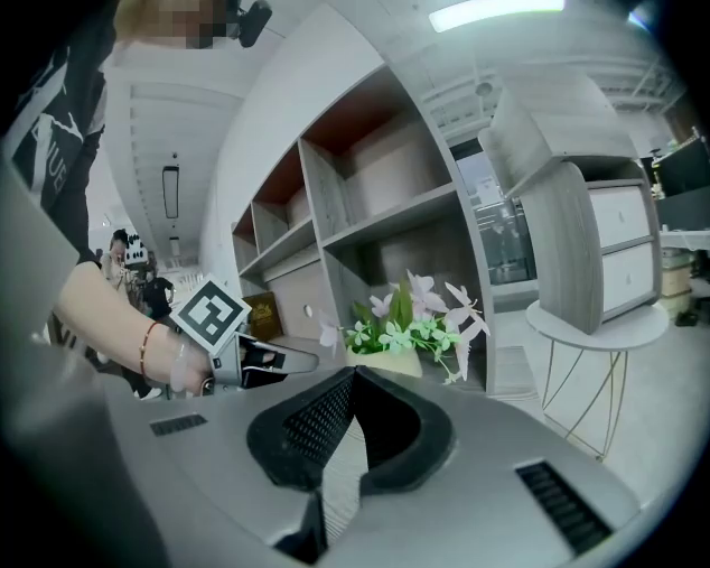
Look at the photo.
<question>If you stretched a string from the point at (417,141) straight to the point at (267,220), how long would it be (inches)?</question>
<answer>About 21.3 in.</answer>
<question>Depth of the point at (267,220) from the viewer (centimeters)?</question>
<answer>The camera is 56.2 cm from the point at (267,220).</answer>
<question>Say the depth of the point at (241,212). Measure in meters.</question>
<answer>Roughly 0.991 m from the viewpoint.</answer>
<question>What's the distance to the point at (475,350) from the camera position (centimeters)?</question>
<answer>Depth: 29.1 cm.</answer>
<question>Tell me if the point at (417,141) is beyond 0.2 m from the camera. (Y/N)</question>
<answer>Y</answer>
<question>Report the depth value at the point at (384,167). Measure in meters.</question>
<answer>Around 0.359 m.</answer>
